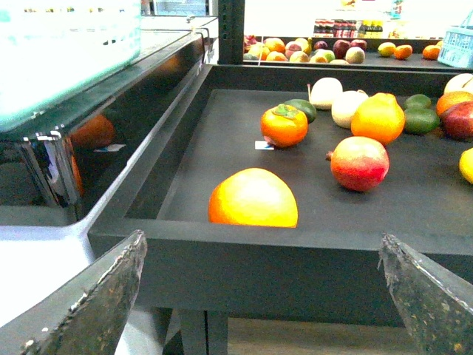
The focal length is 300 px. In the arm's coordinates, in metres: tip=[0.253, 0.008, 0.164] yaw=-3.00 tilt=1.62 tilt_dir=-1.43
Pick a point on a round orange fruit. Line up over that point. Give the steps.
Round orange fruit: pixel (253, 197)
Spot straight below the gripper: below the picture
Error right in the picture ≈ 0.011 m
Error up in the picture ≈ 0.169 m
Picture right, in the arm's axes = (cos(yaw), sin(yaw)) = (cos(-3.00), sin(-3.00)) = (-0.990, -0.141)
Picture up, in the arm's axes = (-sin(yaw), cos(yaw)) = (0.141, -0.990)
Move = error right · picture right + error up · picture up = 0.011 · (-0.990, -0.141) + 0.169 · (0.141, -0.990) = (0.013, -0.169) m
New position = tip + move = (0.253, 0.008) + (0.013, -0.169) = (0.266, -0.161) m
Length of the move = √(0.013² + (-0.169)²) = 0.169 m
Lined up to begin with (within 0.02 m)? 0.169 ≥ 0.02, so no
